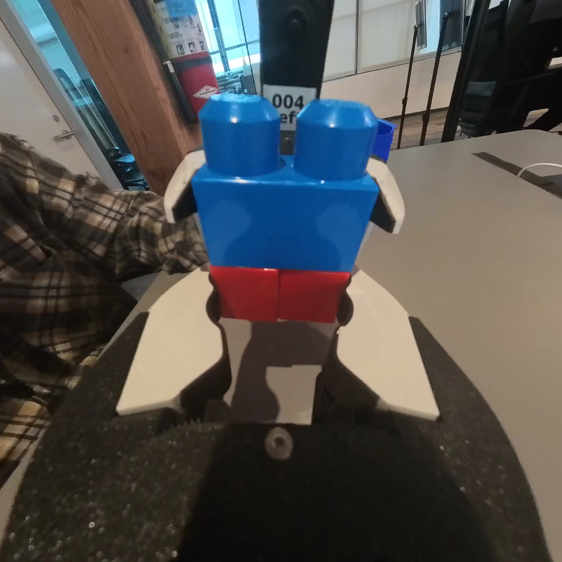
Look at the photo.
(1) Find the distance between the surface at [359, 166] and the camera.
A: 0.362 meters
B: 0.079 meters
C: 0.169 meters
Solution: B
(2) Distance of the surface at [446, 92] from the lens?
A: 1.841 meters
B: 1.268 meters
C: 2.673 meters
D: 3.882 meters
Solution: D
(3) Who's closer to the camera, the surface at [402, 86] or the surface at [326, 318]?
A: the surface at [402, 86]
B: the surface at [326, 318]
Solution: B
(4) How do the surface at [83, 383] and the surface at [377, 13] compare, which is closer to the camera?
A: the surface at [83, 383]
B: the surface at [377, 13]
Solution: A
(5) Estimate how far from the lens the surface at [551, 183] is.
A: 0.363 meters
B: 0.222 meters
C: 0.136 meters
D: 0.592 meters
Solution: A
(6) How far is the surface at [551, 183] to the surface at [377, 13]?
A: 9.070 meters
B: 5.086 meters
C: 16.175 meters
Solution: B
